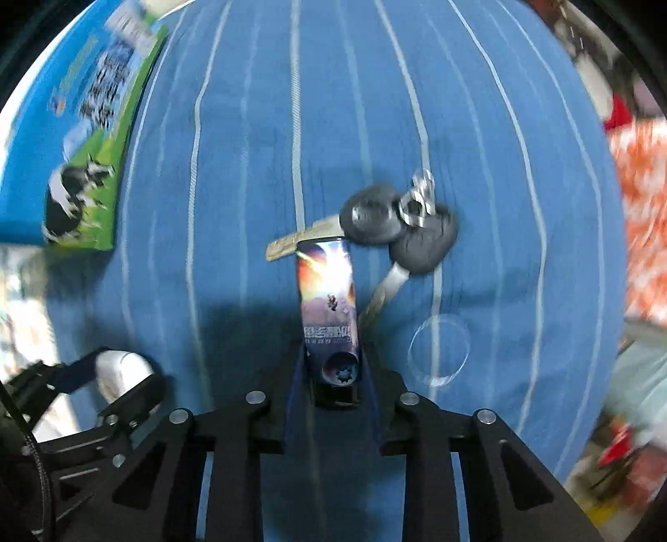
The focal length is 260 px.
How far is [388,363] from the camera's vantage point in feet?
0.391

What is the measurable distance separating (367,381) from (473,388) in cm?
6.9

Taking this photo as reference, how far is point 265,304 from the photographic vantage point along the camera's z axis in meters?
0.120

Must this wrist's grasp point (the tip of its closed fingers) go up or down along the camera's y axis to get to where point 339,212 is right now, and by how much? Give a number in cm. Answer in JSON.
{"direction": "up", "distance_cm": 6.8}

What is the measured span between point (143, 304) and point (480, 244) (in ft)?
0.637

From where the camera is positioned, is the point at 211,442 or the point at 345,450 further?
the point at 345,450

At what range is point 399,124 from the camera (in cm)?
11.2

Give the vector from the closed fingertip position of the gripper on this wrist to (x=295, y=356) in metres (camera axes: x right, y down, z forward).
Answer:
(-0.019, -0.005, -0.027)

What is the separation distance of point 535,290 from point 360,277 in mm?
100

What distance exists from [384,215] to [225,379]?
4.65 inches

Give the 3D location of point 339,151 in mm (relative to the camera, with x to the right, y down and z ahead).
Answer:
(0, -63, 115)

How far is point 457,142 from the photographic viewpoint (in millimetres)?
111

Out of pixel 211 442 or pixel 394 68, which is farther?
pixel 394 68

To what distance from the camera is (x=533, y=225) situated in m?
0.111

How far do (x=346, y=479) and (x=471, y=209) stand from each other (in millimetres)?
172

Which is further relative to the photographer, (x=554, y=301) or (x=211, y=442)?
(x=554, y=301)

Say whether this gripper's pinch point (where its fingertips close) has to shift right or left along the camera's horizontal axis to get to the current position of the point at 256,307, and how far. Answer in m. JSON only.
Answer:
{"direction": "left", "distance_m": 0.041}

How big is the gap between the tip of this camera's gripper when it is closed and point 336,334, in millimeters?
25

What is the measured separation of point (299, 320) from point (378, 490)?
0.418 feet

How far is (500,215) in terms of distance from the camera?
11.2 cm

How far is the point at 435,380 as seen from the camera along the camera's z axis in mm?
117

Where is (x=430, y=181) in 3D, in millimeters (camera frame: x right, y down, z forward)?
(44, -48, 112)

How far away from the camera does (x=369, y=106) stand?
0.112m

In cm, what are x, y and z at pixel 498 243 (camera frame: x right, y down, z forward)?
(8.2, -1.9, 11.3)

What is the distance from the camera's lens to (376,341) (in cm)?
11.8
